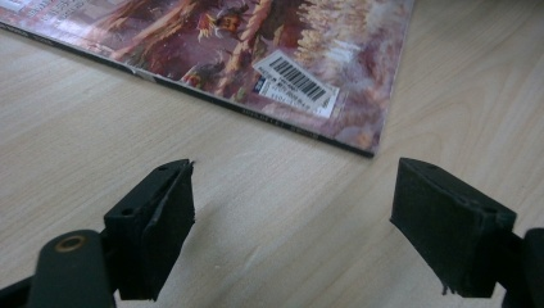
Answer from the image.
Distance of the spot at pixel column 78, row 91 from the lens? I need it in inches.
5.5 inches.
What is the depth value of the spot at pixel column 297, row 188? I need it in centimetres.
11.9 centimetres.
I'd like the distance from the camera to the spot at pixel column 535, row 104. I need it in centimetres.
14.2 centimetres.
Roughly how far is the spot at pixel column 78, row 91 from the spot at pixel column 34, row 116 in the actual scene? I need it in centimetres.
2.2 centimetres.
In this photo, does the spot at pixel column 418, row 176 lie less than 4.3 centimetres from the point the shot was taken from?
Nope.
